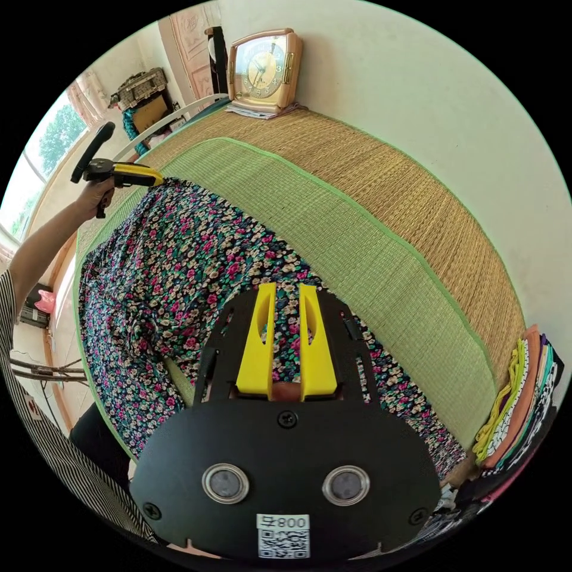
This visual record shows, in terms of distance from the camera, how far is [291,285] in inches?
8.06

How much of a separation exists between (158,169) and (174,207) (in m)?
0.217

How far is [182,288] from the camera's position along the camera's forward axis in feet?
0.692

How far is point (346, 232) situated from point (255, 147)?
273 millimetres

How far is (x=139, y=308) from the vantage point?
0.187m

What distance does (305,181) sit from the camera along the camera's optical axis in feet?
0.796

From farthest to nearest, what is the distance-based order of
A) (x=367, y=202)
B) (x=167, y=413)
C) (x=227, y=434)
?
(x=367, y=202) > (x=167, y=413) > (x=227, y=434)

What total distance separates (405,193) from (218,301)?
357 mm

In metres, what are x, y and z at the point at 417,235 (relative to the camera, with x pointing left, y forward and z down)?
(-0.205, 0.207, -0.089)

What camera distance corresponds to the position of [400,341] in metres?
0.180

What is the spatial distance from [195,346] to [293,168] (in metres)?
0.320

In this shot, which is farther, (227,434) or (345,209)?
(345,209)

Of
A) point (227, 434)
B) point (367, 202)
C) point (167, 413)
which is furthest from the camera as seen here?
point (367, 202)

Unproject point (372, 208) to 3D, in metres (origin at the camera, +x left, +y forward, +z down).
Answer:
(-0.135, 0.225, -0.131)

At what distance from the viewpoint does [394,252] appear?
20.4 cm

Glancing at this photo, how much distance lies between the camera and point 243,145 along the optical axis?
28.0 centimetres

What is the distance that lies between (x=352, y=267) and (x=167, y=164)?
20.15 inches

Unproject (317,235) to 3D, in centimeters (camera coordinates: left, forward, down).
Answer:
(-4.2, 21.9, -7.8)

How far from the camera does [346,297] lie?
19.8 centimetres

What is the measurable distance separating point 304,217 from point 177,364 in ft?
0.879

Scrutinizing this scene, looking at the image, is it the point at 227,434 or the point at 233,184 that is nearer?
the point at 227,434

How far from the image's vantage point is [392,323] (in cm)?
18.5

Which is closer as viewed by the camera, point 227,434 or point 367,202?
point 227,434
